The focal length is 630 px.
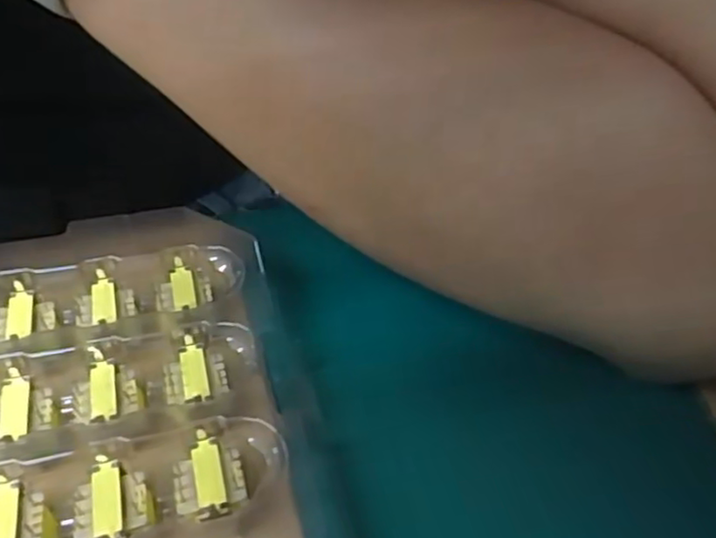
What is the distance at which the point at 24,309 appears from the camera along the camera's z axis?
18.1 cm

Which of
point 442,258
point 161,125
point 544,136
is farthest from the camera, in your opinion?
point 161,125

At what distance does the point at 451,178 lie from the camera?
0.451 ft

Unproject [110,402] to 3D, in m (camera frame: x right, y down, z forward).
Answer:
(-0.064, 0.034, 0.162)

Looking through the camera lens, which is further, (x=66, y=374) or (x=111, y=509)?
(x=66, y=374)

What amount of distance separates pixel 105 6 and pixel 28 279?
0.277 feet

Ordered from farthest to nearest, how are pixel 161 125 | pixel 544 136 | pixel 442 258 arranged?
1. pixel 161 125
2. pixel 442 258
3. pixel 544 136

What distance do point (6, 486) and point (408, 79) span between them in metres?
0.131

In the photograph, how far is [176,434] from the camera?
169 millimetres

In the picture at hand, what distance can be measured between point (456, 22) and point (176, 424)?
12.4 centimetres

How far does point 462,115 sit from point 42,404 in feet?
0.421

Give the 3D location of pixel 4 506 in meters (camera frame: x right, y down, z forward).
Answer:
(-0.081, 0.054, 0.143)

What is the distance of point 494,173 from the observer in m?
0.136

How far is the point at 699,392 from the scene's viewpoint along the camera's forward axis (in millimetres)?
191

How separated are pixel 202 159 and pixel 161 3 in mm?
311

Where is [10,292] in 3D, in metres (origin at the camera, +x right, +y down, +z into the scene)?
(-0.101, 0.007, 0.183)

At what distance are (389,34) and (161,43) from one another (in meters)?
0.050

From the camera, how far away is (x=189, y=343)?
0.574 ft

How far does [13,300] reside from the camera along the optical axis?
182mm

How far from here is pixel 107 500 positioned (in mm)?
146

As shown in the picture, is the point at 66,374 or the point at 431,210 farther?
the point at 66,374

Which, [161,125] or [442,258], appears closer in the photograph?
[442,258]

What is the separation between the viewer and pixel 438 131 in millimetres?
137
